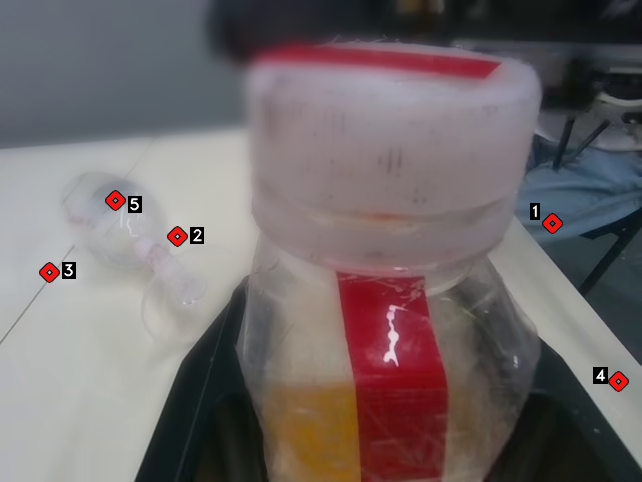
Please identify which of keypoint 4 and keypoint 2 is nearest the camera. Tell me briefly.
It's keypoint 4.

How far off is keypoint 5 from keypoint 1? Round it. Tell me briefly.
Close to 87 cm.

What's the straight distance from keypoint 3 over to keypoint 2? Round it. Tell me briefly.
Close to 10 cm.

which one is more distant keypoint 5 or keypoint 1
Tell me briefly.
The farther one is keypoint 1.

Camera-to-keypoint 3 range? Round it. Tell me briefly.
Its depth is about 32 cm.

